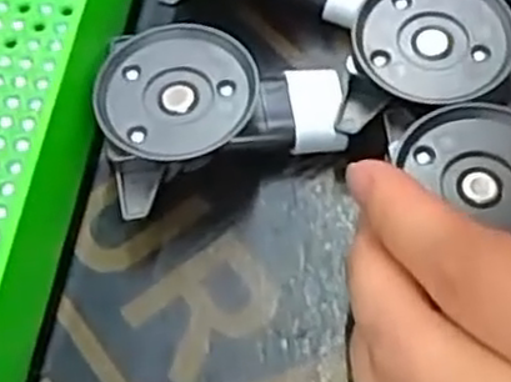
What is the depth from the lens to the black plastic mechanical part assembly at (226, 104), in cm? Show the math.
Edge pixels: (92, 106), (343, 106)
Physical size parallel to the image plane ≈ 7.0 cm
Size in the image = 343 − 92 = 251 px
Focal length ≈ 850 px
Distance from the camera = focal length × physical size ÷ size in the image = 850 × 7.0 ÷ 251 = 23.7 cm
